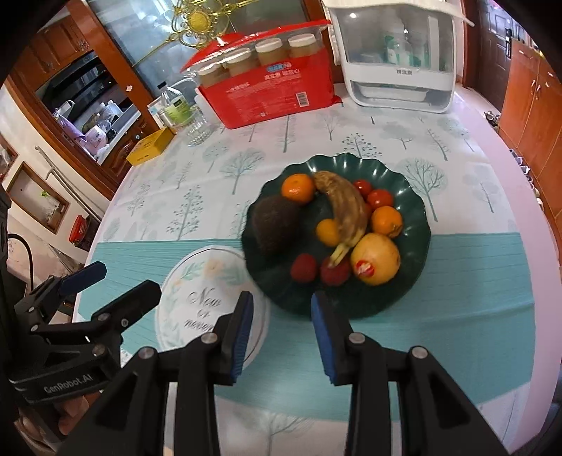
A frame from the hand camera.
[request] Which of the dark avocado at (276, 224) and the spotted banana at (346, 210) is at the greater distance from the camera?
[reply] The dark avocado
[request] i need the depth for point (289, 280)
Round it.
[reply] 25 centimeters
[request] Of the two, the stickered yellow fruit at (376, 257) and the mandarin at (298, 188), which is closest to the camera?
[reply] The stickered yellow fruit
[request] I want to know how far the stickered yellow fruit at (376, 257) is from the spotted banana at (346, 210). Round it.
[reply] 6 centimeters
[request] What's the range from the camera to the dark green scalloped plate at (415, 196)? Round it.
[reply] 23 centimeters
